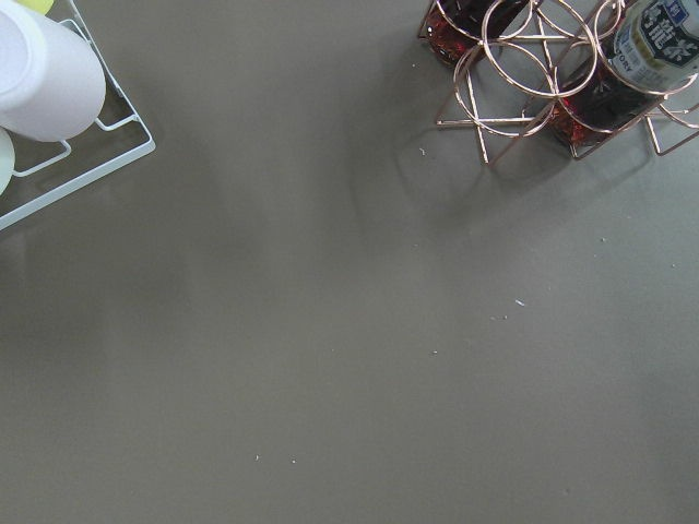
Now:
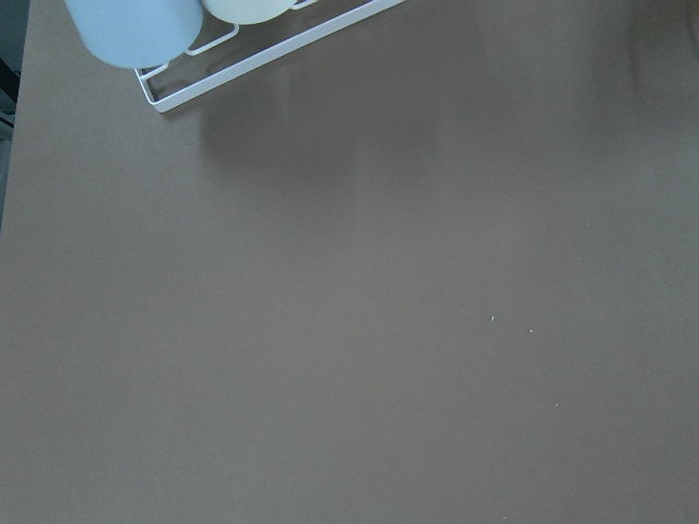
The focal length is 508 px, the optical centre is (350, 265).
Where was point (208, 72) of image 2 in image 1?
out of view
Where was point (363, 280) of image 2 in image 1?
[124, 444]
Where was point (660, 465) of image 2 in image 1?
out of view
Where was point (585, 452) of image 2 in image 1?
out of view
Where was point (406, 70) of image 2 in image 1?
[149, 225]
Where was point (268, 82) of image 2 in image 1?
[1, 251]
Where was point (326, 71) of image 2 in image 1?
[64, 234]
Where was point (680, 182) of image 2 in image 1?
[404, 300]
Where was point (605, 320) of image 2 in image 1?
[358, 437]
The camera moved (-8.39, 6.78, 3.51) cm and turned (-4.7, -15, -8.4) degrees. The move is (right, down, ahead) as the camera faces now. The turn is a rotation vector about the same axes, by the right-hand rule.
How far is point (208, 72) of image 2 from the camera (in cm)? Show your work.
In image 1: out of view, so can't triangulate
Estimated depth ≈ 39.6 cm
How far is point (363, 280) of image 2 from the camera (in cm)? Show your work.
In image 1: (124, 444)
Lens distortion: small
With the camera's turn undone = (124, 444) rotated by (4.7, 15, 8.4) degrees = (255, 364)
Shift in x = 255 − 363 = -108 px
Pixels from centre = 255 − 350 = -95 px
Depth = (focal length × move right − pixels from centre × move ahead) / shift = (508 × (-8.39) − (-95) × 3.51) / (-108) = (-4262.12 − (-333.45)) / (-108) = -3928.67 / (-108) = 36.4 cm
